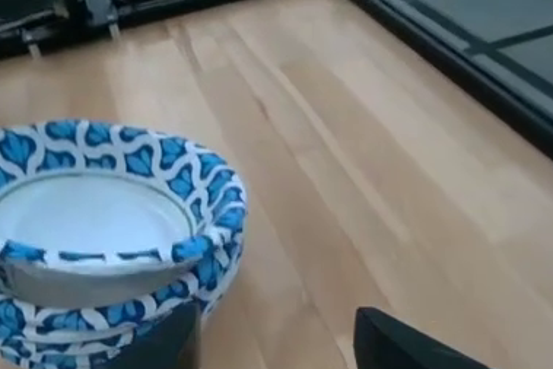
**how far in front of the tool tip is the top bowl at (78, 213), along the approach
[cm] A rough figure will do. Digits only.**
21

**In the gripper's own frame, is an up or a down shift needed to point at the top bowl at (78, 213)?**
down

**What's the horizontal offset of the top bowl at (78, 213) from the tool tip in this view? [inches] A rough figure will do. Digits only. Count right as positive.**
-4

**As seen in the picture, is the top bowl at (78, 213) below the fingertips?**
no

